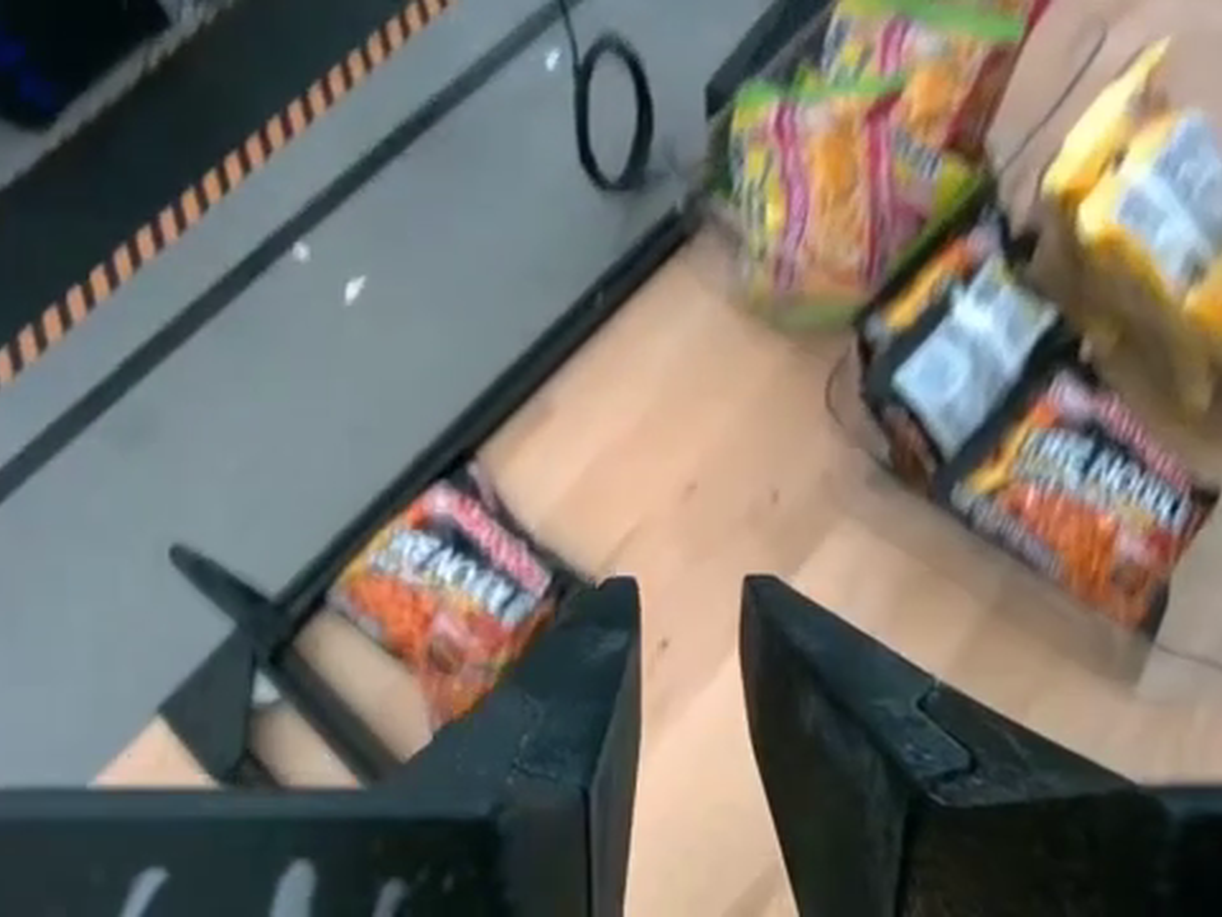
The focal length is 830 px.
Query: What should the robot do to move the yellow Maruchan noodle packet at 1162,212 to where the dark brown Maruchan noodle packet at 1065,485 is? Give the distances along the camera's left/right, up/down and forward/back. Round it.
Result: Left: 8 cm, down: 15 cm, back: 4 cm.
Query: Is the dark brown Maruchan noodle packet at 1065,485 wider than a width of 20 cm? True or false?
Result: False.
